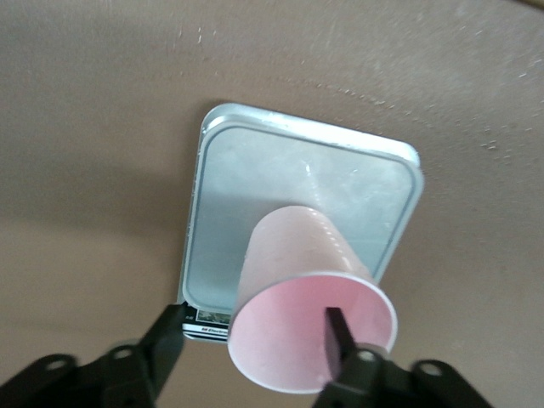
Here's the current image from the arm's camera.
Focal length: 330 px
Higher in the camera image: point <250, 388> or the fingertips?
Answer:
The fingertips are higher in the camera image.
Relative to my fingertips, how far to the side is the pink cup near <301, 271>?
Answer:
Something like 0.022 metres right.
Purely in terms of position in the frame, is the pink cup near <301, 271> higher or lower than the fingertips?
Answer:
In the frame, the pink cup near <301, 271> appears higher than the fingertips.
